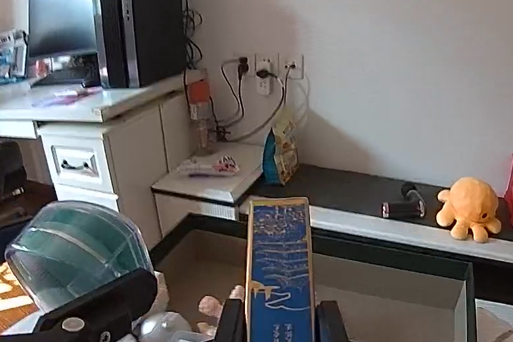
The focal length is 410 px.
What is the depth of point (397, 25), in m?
1.107
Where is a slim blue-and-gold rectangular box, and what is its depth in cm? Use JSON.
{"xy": [278, 300], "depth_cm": 10.6}
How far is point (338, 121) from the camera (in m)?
1.317
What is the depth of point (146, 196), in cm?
121.0
